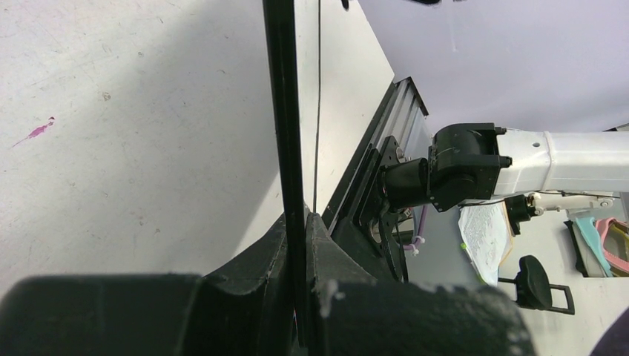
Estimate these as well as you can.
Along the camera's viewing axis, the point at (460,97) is 63.5 cm out.
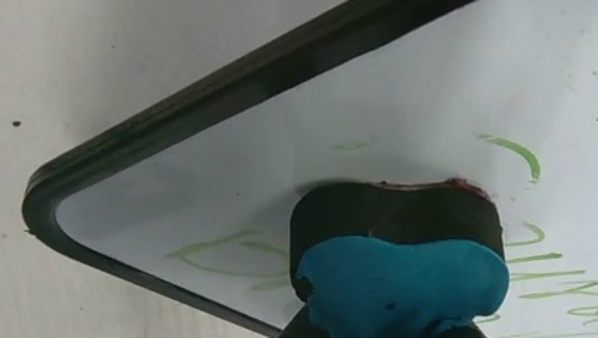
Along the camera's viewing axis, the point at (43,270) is 18.7 cm out.
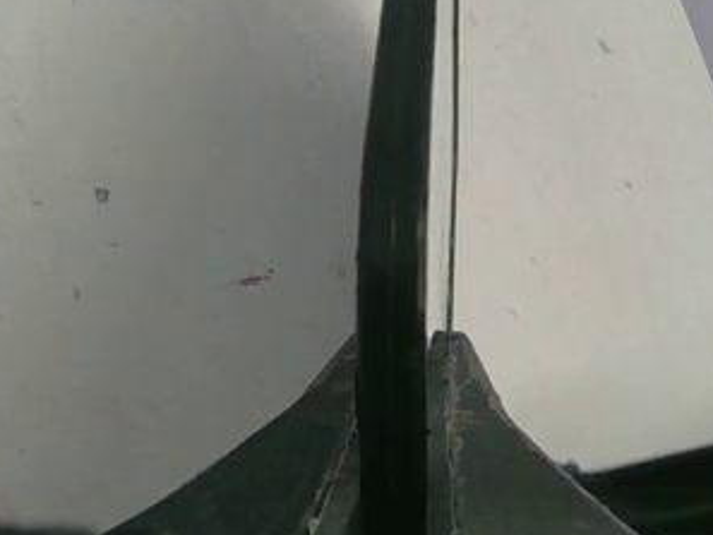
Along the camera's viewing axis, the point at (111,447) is 26.8 cm out.
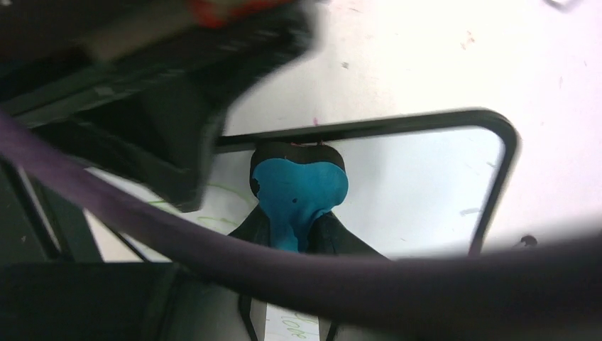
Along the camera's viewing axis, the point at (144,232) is 6.7 cm out.
